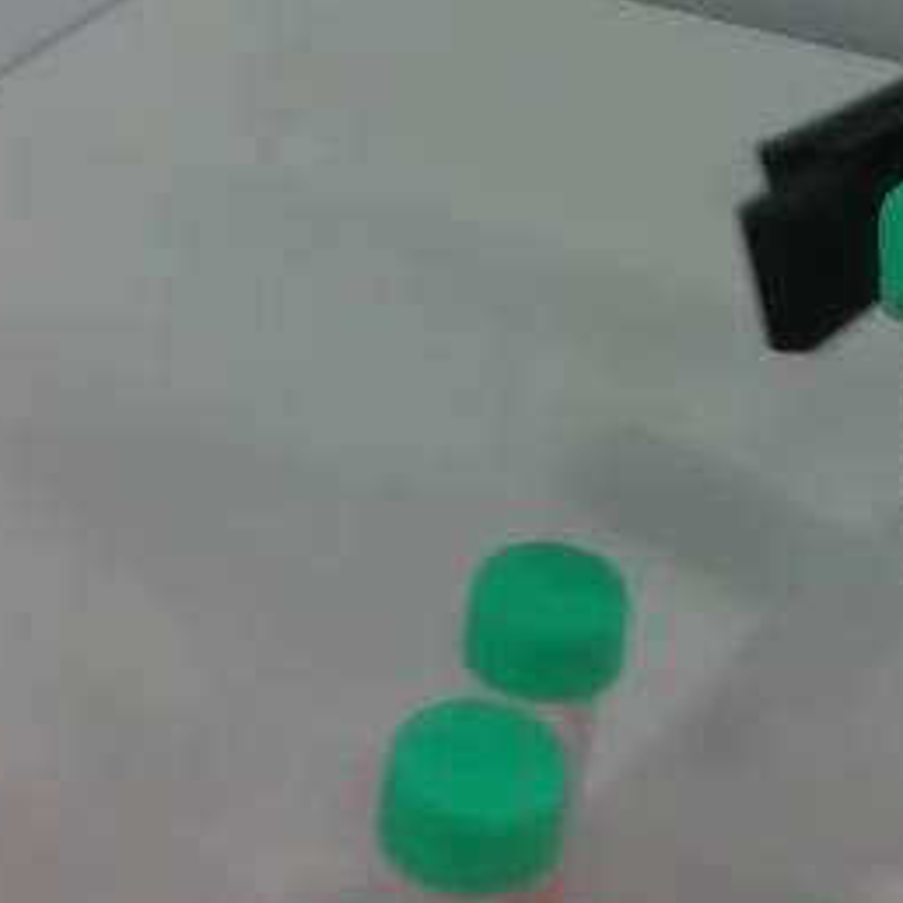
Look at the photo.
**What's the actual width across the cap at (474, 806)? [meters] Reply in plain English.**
Something like 0.020 metres.

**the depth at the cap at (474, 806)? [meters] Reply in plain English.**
The depth is 0.229 metres.

